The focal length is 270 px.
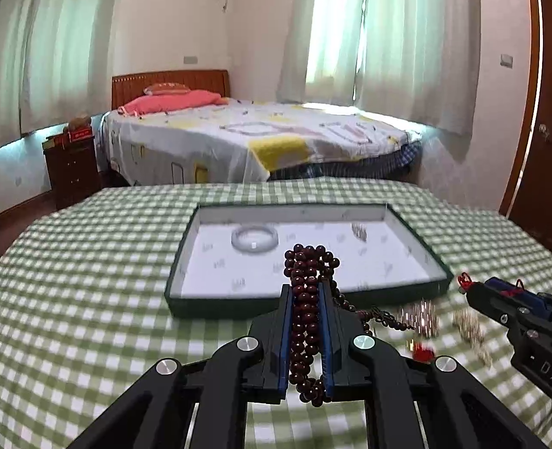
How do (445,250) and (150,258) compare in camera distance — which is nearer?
(150,258)

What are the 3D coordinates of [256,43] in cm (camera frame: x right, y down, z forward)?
(-25.6, -187.9, 229.9)

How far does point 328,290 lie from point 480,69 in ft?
6.30

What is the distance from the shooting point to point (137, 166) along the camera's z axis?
50.68 inches

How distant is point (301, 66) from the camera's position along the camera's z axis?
1.94 m

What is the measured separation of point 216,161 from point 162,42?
229.7 centimetres

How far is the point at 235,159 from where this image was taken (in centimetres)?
70.4

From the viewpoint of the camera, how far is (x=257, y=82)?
8.100 ft

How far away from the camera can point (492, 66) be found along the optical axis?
103.6cm

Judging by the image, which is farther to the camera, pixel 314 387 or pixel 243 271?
pixel 243 271

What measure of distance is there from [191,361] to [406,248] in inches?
13.37

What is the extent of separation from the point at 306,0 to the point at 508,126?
73.83 inches

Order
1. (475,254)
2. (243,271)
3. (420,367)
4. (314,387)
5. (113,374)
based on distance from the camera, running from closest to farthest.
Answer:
1. (420,367)
2. (314,387)
3. (113,374)
4. (243,271)
5. (475,254)

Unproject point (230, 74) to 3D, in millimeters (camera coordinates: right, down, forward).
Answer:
(-565, -1718, 2688)

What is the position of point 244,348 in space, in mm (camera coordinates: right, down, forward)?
(-10, 37, 73)

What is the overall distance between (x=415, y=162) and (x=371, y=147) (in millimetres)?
766

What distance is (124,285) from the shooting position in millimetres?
293

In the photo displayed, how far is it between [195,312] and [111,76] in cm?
250.0

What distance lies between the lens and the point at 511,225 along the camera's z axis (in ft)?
1.56

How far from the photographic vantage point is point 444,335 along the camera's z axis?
0.23m

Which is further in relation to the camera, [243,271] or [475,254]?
[475,254]

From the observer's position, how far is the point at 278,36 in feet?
6.87

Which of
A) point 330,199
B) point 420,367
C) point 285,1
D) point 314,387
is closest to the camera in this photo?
point 420,367
